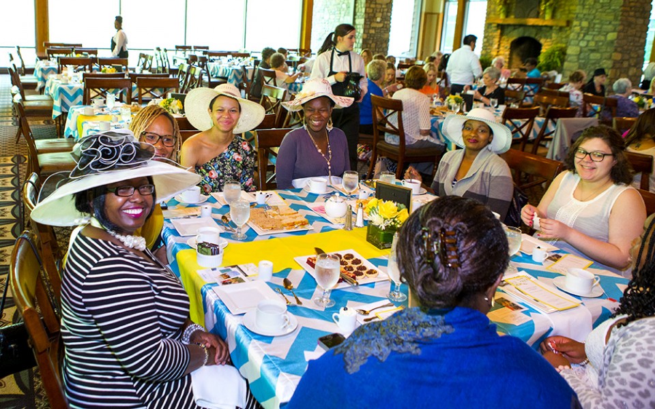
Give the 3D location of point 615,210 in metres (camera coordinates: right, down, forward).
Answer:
(1.18, 0.03, 2.29)

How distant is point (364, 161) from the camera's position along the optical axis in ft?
20.2

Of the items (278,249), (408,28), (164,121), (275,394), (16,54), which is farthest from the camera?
(408,28)

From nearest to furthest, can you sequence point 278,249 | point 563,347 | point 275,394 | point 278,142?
1. point 275,394
2. point 563,347
3. point 278,249
4. point 278,142

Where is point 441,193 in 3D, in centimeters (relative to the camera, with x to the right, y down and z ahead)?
(64, -6, 311)

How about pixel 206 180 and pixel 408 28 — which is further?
pixel 408 28

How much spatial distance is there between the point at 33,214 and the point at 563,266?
178 cm

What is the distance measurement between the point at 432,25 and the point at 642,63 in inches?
224

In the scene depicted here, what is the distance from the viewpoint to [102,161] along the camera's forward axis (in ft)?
4.71

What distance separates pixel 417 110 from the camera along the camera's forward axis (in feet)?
16.5

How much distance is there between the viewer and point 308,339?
1.45m

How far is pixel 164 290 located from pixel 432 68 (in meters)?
6.06

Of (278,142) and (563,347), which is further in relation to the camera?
(278,142)

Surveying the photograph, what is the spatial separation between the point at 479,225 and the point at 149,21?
13247 mm

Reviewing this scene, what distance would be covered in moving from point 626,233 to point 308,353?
1526mm

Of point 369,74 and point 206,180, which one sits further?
point 369,74

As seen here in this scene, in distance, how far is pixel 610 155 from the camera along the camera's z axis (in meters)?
2.35

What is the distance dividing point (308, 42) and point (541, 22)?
221 inches

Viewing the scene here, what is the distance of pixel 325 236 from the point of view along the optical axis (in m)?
2.16

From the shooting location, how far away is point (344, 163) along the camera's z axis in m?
3.32

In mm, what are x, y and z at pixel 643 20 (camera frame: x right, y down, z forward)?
(6043, -3514, 10625)

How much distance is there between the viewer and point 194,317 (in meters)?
1.83

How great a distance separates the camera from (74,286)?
133 centimetres
